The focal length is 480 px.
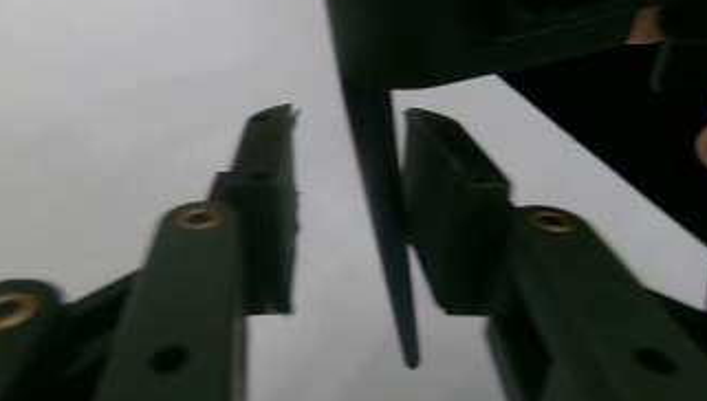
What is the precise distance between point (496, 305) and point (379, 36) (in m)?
0.054

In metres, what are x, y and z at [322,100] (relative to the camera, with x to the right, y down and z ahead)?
(-0.018, -0.059, 0.279)

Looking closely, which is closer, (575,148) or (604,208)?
(604,208)

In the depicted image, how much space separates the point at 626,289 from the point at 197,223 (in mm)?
65

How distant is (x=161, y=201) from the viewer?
0.193m

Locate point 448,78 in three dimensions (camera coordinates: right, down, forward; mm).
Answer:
(13, -17, 67)

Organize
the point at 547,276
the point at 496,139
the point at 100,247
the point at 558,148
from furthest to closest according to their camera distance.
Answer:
the point at 558,148, the point at 496,139, the point at 100,247, the point at 547,276

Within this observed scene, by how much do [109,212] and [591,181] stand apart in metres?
0.334

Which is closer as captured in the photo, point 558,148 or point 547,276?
point 547,276

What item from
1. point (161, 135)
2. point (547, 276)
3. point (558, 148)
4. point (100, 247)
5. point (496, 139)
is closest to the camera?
point (547, 276)

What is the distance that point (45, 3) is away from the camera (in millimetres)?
224

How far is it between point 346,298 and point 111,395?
16.3cm

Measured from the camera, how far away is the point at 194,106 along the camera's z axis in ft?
0.758

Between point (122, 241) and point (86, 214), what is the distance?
0.017 meters

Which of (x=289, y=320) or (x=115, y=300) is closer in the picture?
(x=115, y=300)

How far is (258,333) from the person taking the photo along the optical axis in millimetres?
181

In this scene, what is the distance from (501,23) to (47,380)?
7.3cm

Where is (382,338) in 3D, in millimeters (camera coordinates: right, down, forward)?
(12, 58, 205)

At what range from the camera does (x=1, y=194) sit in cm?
16.4

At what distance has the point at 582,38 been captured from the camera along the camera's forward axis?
6.7 cm

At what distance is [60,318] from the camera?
0.061m

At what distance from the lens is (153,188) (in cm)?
19.5

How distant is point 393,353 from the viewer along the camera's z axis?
203 mm
